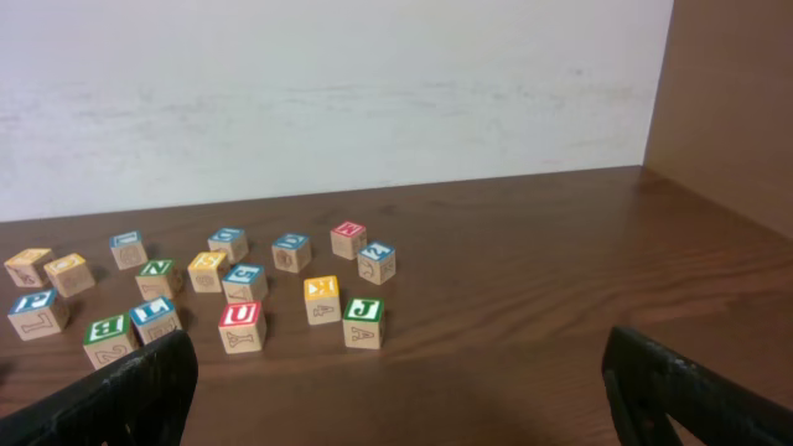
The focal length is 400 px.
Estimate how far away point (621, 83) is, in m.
0.62
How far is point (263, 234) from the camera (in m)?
0.51
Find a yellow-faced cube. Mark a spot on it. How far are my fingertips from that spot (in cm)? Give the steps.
Where the fingertips would meet: pixel (391, 368), depth ≈ 9.5 cm
Yellow-faced cube: pixel (26, 264), depth ≈ 41.5 cm
Forward = object depth - fingertip depth = 41.5 - 9.5 = 32.0 cm
Right of the fingertips ≈ -38.1 cm
Down from the fingertips ≈ 1.1 cm
Straight-line distance = sqrt(forward^2 + right^2 + down^2) = sqrt(32.0^2 + (-38.1)^2 + 1.1^2) = 49.8 cm
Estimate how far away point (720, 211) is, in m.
0.52
